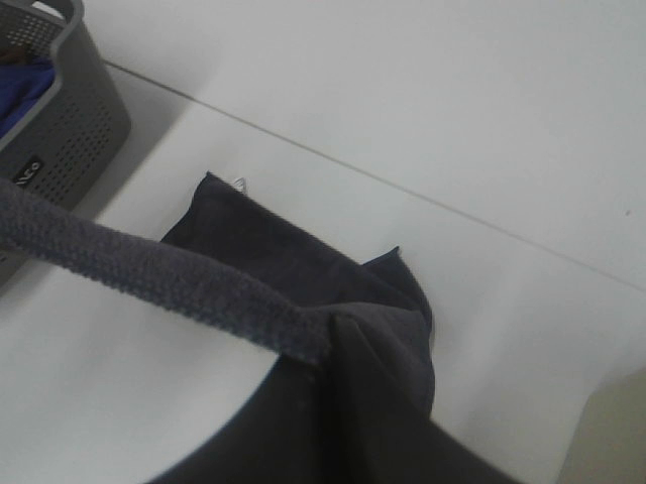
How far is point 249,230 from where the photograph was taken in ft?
1.971

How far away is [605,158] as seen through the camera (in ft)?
2.155

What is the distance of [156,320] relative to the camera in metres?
0.562

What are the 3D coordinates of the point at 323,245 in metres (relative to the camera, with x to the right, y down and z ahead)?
(0.000, 0.024, 0.592)

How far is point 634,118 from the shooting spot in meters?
0.686

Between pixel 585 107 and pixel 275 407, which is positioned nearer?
pixel 275 407

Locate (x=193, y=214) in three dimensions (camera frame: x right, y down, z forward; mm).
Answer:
(-157, -13, 611)

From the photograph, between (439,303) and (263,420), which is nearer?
(263,420)

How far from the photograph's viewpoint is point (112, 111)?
57.3cm

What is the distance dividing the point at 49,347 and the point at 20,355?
0.030 m

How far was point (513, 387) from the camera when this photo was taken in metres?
0.531

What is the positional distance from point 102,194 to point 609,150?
0.649 meters

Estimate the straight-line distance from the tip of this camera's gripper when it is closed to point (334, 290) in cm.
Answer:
44.6

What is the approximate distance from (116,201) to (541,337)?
0.522m

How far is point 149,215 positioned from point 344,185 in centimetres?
24.3

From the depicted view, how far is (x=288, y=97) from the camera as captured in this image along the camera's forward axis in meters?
0.700

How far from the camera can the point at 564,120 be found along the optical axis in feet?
2.244

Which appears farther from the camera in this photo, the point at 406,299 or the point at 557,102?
the point at 557,102

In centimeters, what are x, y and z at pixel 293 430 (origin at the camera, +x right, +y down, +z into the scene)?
(-0.4, 2.9, 7.2)

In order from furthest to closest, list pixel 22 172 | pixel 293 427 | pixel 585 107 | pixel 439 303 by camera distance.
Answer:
pixel 585 107
pixel 439 303
pixel 22 172
pixel 293 427

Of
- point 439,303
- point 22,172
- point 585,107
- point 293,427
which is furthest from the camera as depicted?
point 585,107

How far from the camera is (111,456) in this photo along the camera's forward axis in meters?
0.502

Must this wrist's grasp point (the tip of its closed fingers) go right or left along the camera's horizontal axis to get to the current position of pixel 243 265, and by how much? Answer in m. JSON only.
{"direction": "left", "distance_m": 0.092}

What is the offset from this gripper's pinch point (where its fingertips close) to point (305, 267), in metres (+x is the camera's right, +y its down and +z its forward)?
(-0.021, 0.018, 0.459)

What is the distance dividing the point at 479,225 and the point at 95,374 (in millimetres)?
465

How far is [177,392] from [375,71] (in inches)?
19.48

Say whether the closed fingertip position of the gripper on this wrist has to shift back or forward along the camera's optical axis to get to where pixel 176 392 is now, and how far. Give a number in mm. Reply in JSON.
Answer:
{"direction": "forward", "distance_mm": 409}
